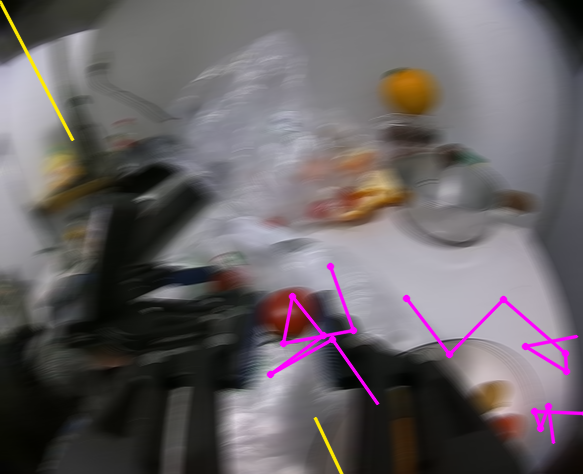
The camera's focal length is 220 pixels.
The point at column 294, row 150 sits 28 cm from the camera.
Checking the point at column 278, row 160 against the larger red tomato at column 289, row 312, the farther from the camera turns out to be the point at column 278, row 160.
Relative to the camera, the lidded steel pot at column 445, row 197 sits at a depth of 27 cm.
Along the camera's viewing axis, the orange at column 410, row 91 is 28 cm out.
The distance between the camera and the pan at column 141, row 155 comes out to 42 cm.
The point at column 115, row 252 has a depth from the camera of 11 cm.
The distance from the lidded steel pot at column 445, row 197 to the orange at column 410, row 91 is 19 cm.
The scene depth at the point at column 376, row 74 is 36 cm.
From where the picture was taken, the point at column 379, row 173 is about 34 cm away.
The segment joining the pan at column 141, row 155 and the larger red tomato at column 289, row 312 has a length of 51 cm.
